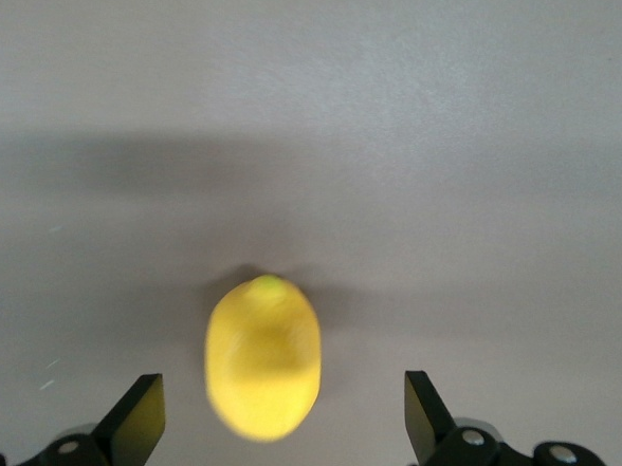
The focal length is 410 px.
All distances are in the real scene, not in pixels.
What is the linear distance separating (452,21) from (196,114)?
139 millimetres

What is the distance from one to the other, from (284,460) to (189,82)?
0.799 ft

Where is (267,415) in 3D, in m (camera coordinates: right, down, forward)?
(-0.022, 0.092, 0.207)

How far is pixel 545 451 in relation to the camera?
98 millimetres

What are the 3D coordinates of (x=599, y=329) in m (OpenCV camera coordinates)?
(0.186, 0.062, 0.261)

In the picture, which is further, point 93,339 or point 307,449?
point 307,449

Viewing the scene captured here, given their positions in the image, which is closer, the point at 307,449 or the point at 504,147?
the point at 504,147

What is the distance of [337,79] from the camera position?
0.690ft

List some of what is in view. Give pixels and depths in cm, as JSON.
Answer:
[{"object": "fruit", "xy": [284, 404], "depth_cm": 20.5}]

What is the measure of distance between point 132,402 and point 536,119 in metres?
0.233

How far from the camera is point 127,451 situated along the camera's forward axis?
4.71 inches

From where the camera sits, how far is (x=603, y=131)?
226 mm

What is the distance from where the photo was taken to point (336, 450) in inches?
10.84

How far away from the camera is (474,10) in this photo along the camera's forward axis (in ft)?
0.672

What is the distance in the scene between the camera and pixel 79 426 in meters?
0.258

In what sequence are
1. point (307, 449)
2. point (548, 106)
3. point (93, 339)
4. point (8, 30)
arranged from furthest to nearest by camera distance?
point (307, 449)
point (93, 339)
point (548, 106)
point (8, 30)

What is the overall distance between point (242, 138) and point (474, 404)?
22.6 centimetres

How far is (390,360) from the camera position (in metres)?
0.259
